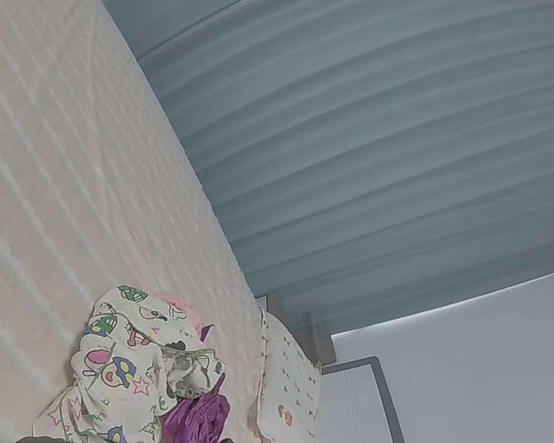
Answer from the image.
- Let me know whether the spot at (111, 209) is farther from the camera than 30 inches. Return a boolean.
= false
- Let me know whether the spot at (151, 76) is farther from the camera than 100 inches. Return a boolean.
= false
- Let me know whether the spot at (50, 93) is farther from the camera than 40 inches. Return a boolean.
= false
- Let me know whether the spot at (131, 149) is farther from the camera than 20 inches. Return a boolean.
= true
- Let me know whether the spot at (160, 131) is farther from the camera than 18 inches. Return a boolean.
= true
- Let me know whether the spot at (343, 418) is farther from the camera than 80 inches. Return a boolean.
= false
